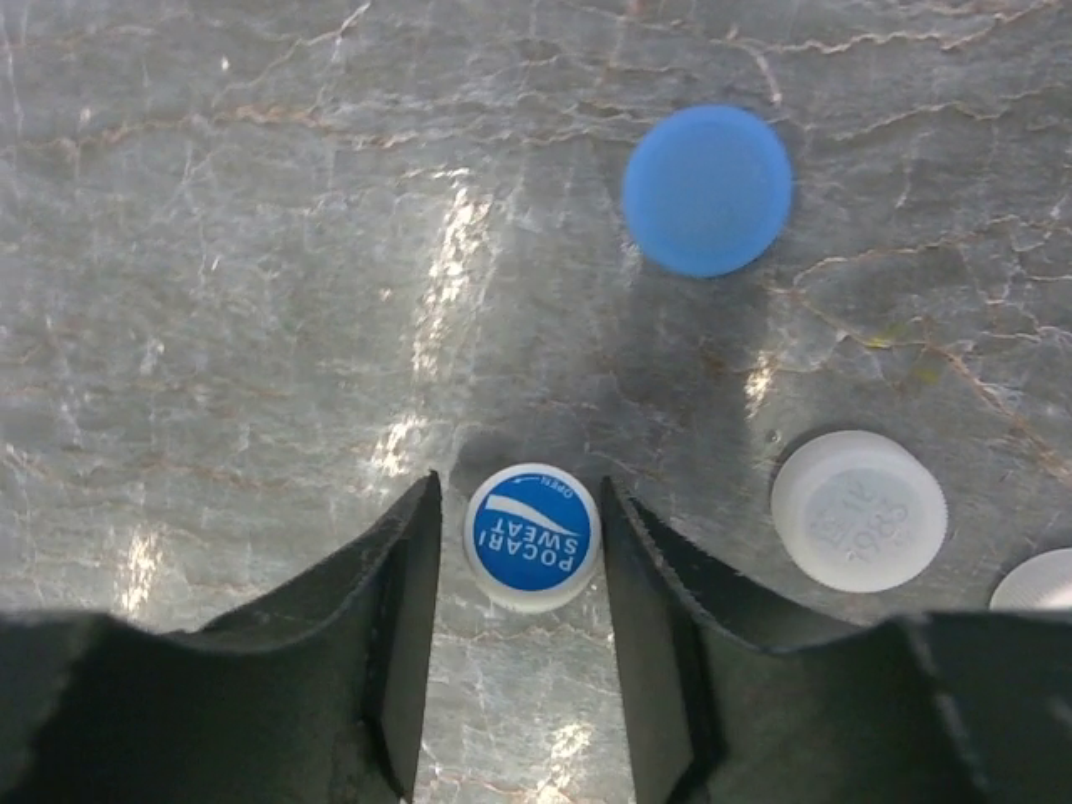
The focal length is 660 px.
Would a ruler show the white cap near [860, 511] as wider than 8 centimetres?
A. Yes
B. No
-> B.
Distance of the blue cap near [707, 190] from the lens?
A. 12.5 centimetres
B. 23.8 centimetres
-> A.
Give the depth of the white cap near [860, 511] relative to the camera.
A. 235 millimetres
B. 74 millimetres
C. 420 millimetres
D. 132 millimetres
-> D.
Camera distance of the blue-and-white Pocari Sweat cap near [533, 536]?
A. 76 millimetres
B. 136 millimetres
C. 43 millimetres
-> B.
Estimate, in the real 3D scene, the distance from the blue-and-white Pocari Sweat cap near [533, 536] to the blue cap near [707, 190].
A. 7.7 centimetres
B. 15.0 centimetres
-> A.
